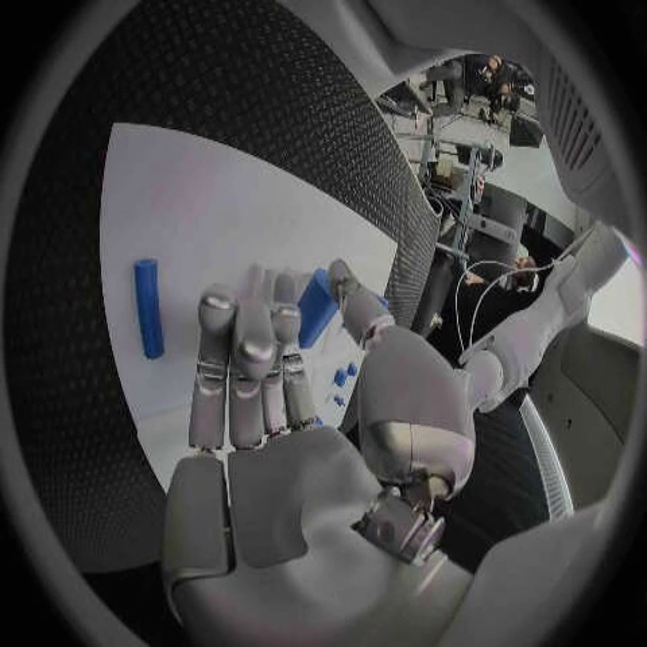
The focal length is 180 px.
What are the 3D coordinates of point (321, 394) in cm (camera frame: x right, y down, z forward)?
(0.3, 9.9, 29.9)

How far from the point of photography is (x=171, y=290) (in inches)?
3.84

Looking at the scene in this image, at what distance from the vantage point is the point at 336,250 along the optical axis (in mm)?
201

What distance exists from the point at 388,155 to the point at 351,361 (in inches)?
11.26

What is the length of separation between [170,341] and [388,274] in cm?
33.9

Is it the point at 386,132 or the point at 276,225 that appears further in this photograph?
the point at 386,132

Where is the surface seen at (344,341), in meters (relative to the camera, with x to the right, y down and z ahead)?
(0.039, 0.026, 0.284)

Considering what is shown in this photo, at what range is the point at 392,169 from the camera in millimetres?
232

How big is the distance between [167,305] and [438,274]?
1.484 meters

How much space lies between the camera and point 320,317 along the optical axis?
0.530 ft

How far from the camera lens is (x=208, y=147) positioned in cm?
8.2

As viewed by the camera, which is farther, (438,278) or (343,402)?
(438,278)

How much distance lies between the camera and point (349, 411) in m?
0.452

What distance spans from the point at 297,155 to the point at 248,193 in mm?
53

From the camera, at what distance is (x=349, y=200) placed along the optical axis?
19.3 centimetres

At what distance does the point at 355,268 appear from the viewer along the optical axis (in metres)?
0.238

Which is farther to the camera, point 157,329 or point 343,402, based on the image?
point 343,402
